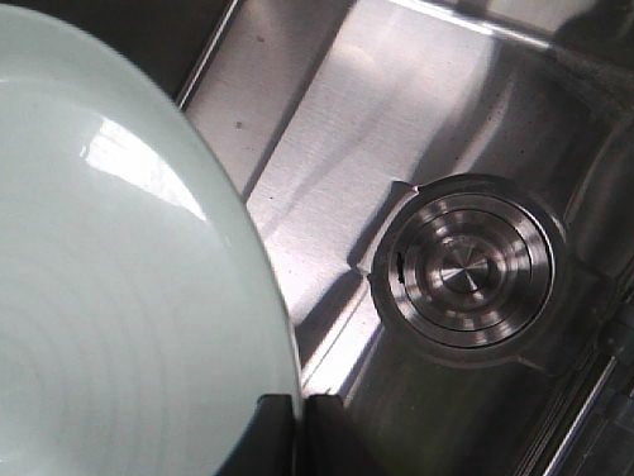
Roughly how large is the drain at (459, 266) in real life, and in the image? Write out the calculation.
True size ≈ 11.7 cm
Opposite edges: (393, 219), (534, 320)
Apparent size = √((534 − 393)² + (320 − 219)²) = 173 px
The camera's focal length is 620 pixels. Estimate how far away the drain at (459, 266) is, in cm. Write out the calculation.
Distance from the camera = focal length × true size ÷ apparent size = 620 × 11.7 ÷ 173 = 41.9 cm
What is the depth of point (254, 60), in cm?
49.7
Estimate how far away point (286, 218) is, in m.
0.468
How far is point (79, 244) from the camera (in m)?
0.142
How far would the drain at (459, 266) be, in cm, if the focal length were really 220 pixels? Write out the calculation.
Distance from the camera = focal length × true size ÷ apparent size = 220 × 11.7 ÷ 173 = 14.9 cm
